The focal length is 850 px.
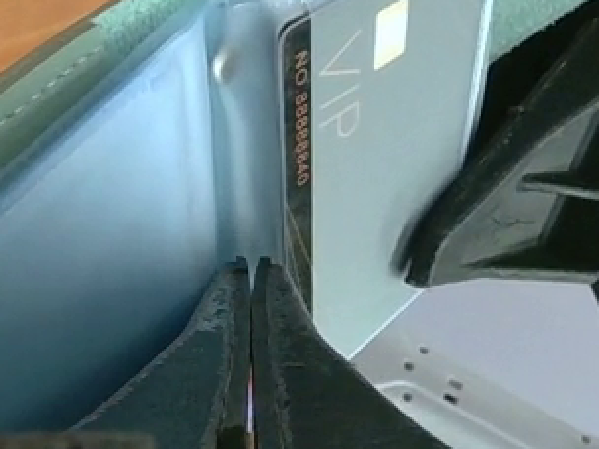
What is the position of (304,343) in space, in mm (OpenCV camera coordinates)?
(0, 14, 105)

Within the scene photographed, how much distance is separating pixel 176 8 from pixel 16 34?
27.3 cm

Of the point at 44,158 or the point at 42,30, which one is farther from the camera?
the point at 42,30

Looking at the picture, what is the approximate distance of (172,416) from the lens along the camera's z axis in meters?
0.083

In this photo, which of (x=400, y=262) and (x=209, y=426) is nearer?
(x=209, y=426)

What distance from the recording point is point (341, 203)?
158mm

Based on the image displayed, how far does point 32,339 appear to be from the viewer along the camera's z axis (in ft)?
0.362

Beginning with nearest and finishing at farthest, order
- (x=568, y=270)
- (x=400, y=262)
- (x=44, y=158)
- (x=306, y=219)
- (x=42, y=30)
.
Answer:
1. (x=44, y=158)
2. (x=306, y=219)
3. (x=400, y=262)
4. (x=568, y=270)
5. (x=42, y=30)

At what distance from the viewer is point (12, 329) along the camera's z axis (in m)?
0.107

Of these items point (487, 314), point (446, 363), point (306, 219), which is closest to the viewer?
point (306, 219)

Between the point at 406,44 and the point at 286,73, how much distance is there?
0.103ft

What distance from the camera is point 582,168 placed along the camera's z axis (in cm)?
22.7

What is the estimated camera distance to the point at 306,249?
0.511 feet

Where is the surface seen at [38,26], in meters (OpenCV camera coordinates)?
(-0.119, -0.090, 0.377)

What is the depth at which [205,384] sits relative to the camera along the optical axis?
0.092m

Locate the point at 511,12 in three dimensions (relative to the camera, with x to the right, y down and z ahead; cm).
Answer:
(5.0, -5.1, 20.3)

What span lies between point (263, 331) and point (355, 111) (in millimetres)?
55

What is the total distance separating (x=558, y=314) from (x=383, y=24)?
695 millimetres

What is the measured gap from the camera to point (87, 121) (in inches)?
4.19

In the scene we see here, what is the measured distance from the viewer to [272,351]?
102 mm

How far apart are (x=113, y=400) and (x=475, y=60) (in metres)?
0.115

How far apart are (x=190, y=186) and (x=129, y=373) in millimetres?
30
